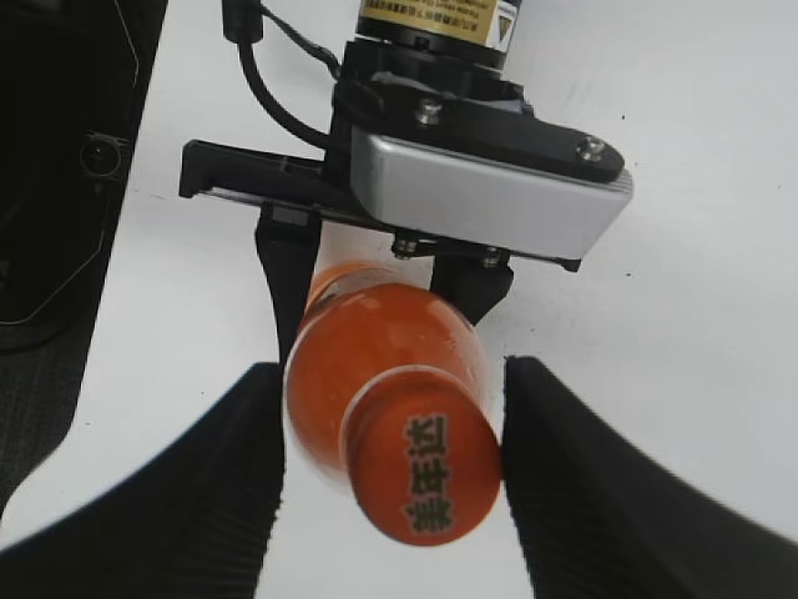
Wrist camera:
* **the cap near 424,474 vertical displacement from fingertip boresight, wrist camera:** 1.0 centimetres down
* **depth at the cap near 424,474:** 11.8 centimetres
* **the cap near 424,474 sideways distance from gripper:** 0.5 centimetres to the right
